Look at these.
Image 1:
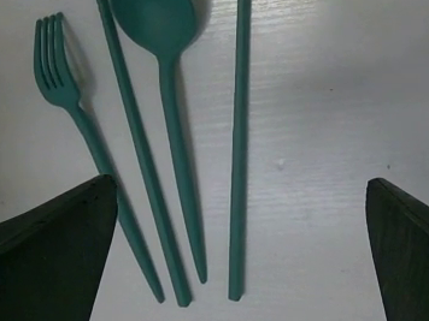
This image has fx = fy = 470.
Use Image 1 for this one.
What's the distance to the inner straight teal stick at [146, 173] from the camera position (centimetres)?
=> 26.3 centimetres.
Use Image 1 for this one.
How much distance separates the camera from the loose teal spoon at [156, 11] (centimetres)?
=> 21.3 centimetres.
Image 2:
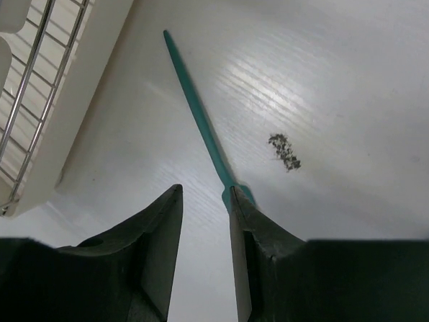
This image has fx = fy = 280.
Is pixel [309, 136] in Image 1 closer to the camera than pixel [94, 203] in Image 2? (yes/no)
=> Yes.
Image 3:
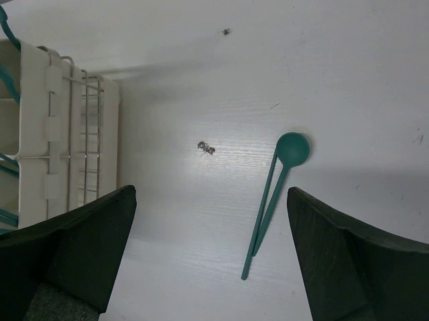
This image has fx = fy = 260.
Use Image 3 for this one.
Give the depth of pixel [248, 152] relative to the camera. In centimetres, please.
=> 36.3 centimetres.
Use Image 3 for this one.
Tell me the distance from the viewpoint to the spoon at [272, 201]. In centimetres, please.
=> 34.7 centimetres.
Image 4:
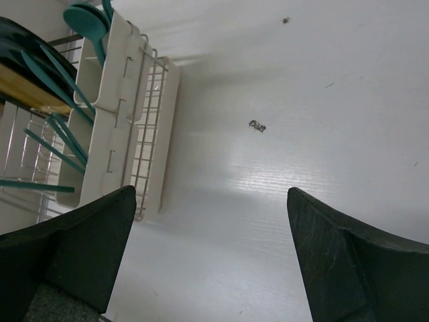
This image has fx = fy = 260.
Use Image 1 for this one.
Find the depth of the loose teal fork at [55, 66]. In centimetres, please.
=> 25.0 centimetres.
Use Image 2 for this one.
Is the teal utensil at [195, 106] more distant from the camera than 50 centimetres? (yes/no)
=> No.
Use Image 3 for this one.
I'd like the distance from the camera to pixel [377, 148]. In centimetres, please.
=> 30.3 centimetres.
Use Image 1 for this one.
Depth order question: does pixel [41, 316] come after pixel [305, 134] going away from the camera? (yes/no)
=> No.
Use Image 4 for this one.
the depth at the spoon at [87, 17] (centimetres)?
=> 27.5 centimetres.
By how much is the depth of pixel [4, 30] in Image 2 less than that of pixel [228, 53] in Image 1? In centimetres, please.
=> 7.1 centimetres.
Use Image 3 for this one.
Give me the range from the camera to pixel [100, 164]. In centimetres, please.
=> 40.3 centimetres.
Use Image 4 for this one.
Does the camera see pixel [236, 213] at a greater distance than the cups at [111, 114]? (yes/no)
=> Yes.
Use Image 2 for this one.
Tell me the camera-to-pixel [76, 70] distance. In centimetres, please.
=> 20.5 centimetres.
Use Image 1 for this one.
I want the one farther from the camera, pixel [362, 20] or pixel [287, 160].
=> Pixel [287, 160].
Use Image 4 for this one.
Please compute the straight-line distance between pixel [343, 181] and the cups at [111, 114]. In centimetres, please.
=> 31.2 centimetres.
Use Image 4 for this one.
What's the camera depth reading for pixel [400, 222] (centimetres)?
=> 29.8 centimetres.
